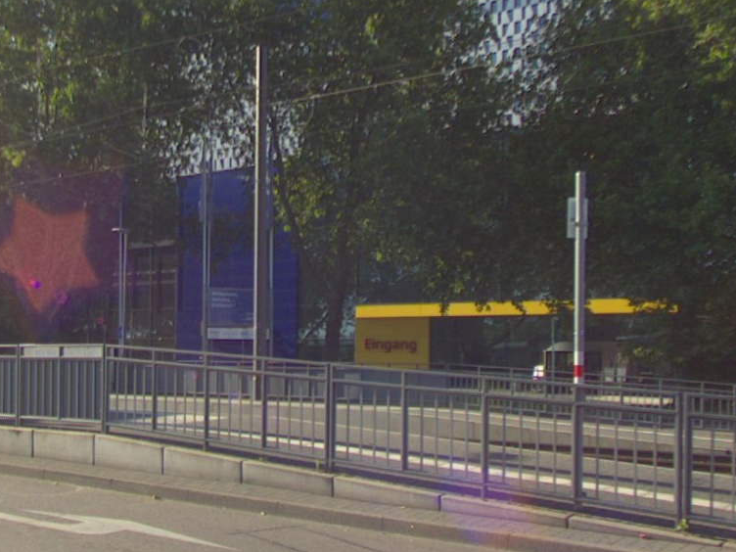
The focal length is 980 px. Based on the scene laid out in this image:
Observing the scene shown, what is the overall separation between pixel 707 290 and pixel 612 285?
398 cm

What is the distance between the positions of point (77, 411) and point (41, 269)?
46861mm

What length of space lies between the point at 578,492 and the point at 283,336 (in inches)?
2376

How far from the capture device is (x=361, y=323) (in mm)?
65701

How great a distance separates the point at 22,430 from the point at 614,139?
29833 mm

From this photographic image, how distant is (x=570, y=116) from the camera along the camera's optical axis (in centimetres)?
3782

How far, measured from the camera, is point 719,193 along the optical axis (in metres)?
34.0

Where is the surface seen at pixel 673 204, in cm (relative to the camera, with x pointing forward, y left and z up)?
(3569, -970, 224)

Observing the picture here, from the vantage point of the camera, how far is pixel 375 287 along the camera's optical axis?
47076 mm

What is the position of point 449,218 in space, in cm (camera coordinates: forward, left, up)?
(3886, -287, 207)

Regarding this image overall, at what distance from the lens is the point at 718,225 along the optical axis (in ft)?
108

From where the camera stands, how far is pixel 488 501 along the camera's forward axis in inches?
318

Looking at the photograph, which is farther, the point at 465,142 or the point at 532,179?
the point at 465,142

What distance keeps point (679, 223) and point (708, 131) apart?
4929mm

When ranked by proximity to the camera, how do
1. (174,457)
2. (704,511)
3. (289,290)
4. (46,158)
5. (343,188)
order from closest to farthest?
(704,511) < (174,457) < (46,158) < (343,188) < (289,290)

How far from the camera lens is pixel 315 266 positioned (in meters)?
48.8

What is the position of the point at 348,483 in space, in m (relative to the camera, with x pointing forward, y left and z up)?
(8.49, 0.18, -1.74)

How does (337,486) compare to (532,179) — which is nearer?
(337,486)

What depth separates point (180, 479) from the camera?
943 centimetres

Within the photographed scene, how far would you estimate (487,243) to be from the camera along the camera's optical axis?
43186 mm

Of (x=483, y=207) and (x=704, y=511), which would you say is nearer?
(x=704, y=511)

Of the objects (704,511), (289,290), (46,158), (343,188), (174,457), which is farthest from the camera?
(289,290)

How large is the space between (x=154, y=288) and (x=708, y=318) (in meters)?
47.6
